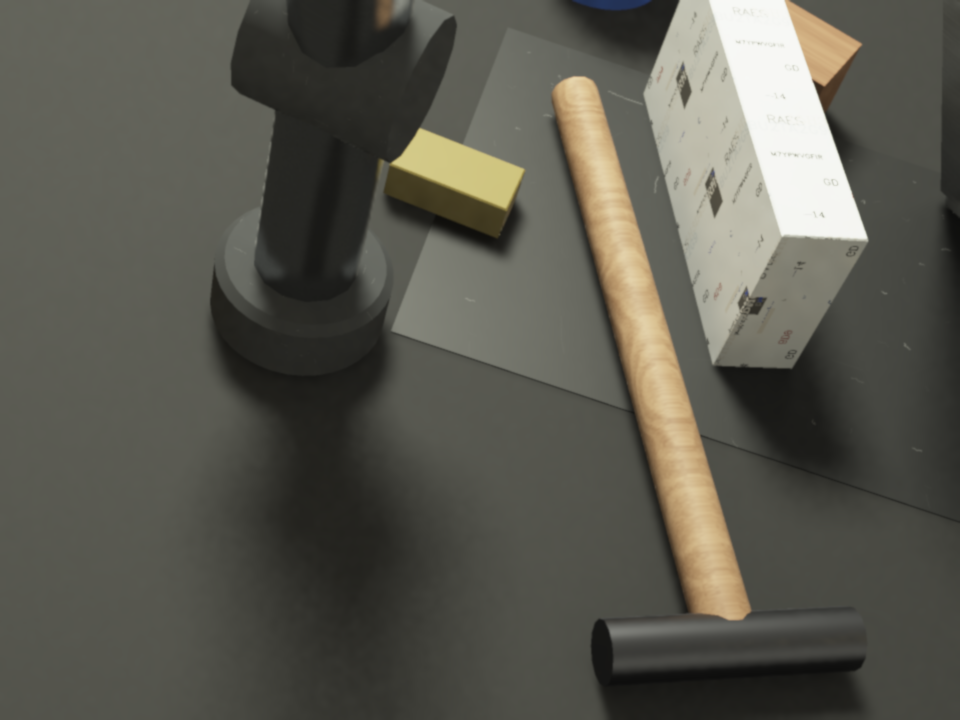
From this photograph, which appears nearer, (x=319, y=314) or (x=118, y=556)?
(x=118, y=556)

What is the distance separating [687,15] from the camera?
794 millimetres

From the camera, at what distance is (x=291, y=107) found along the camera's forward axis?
58.4 centimetres

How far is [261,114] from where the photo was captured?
78.6 centimetres

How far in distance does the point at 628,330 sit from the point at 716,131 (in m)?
0.111

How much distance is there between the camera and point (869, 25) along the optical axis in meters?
0.940

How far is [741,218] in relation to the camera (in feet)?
2.352

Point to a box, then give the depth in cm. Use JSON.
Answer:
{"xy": [455, 182], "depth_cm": 75.4}

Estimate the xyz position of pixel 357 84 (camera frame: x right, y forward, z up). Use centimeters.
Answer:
(-4.4, 56.5, 10.0)

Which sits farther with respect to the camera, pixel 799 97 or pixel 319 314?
pixel 799 97

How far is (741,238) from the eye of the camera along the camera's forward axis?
2.349ft

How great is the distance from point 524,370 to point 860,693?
8.04 inches

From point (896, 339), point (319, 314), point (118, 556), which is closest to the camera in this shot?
point (118, 556)

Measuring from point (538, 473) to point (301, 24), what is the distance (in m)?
0.232

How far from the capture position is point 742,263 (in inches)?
28.11

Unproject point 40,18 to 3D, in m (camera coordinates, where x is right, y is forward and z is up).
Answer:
(-0.224, 0.794, 0.174)

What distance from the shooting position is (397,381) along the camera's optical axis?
70.1 centimetres

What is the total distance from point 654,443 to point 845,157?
260 millimetres
